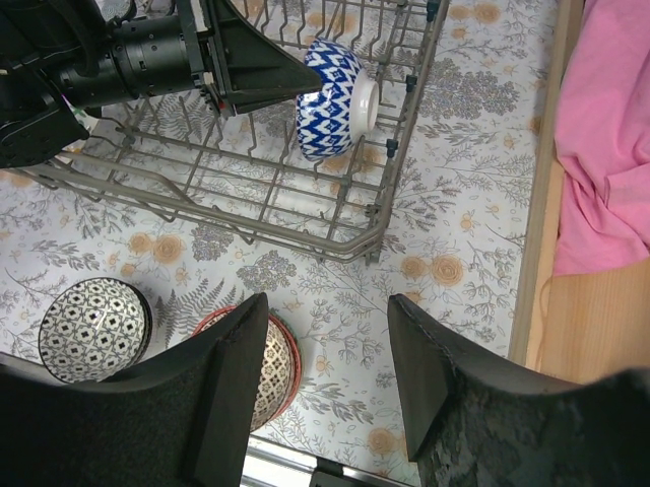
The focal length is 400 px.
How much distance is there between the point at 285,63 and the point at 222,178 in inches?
9.64

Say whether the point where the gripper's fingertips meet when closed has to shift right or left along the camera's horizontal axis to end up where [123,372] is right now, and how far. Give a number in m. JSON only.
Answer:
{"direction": "left", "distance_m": 0.038}

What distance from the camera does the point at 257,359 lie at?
12.7 cm

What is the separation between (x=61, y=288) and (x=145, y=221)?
5.44 inches

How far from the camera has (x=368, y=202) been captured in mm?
512

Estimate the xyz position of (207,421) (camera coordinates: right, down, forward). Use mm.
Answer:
(-24, 34, 78)

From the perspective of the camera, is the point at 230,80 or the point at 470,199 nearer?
the point at 230,80

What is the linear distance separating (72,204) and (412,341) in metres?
0.595

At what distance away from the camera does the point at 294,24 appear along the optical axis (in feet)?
2.003

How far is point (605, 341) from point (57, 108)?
57.6 centimetres

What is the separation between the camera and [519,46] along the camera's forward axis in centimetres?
56.8

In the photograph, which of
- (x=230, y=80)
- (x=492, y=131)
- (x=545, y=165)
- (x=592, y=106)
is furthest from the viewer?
(x=492, y=131)

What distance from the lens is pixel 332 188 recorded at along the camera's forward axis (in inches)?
20.68

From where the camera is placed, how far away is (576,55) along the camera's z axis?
40.1 centimetres

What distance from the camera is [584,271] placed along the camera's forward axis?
458 millimetres

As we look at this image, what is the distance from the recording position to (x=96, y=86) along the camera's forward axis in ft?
1.006

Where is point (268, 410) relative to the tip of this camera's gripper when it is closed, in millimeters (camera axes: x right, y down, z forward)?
(-54, 129, 212)

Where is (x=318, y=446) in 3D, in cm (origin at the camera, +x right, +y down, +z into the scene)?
(-1.1, 22.1, 43.9)

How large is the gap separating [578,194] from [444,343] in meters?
0.462

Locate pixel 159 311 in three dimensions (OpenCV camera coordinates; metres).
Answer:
(-0.212, 0.080, 0.498)

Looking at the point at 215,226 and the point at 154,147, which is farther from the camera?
the point at 154,147

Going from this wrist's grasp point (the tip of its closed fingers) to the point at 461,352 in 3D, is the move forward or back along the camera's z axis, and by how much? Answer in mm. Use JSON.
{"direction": "back", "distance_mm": 63}

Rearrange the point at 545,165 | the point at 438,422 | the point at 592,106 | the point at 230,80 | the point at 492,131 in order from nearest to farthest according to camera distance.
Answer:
the point at 438,422
the point at 230,80
the point at 592,106
the point at 545,165
the point at 492,131

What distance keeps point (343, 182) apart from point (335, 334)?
182 mm

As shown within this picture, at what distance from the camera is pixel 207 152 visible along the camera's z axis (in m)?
0.554

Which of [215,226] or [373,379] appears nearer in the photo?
[373,379]

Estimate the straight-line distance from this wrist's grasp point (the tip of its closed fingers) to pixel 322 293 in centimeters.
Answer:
34.1
